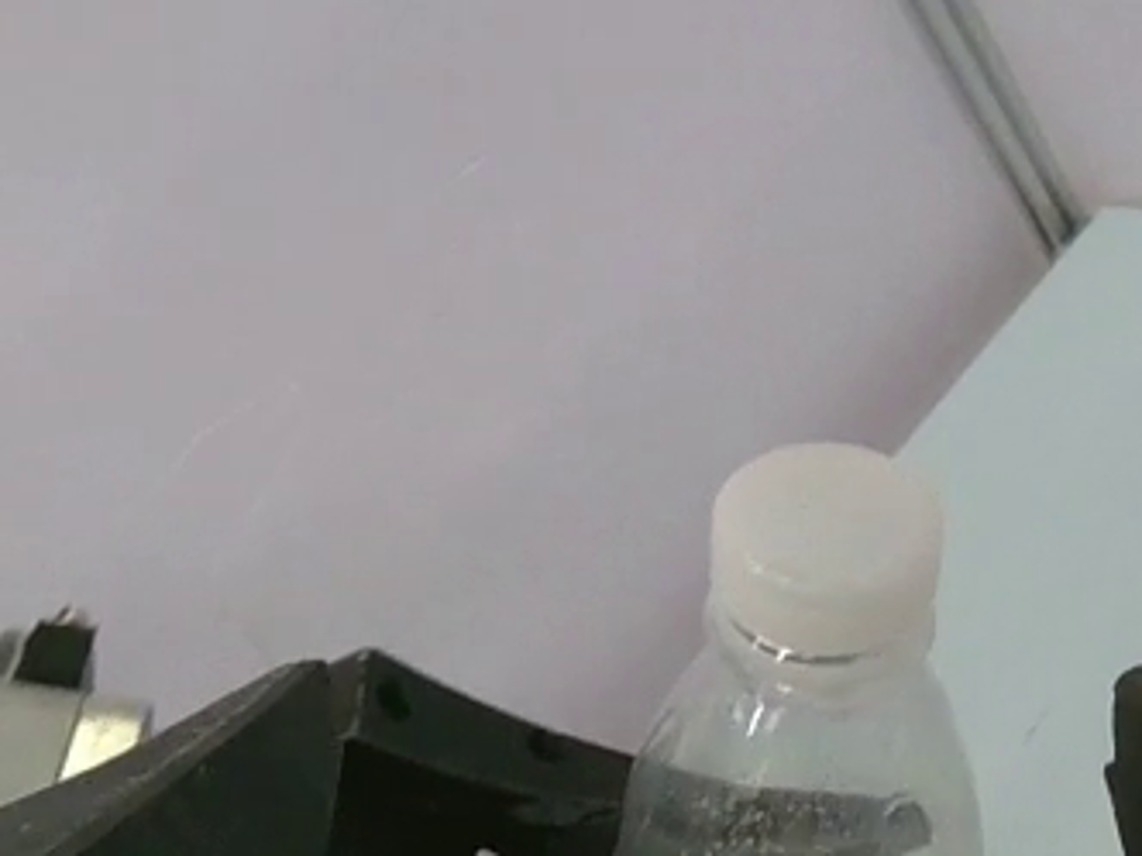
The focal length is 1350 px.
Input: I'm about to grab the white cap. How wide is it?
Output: 1.3 in
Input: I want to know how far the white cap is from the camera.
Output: 7.6 in
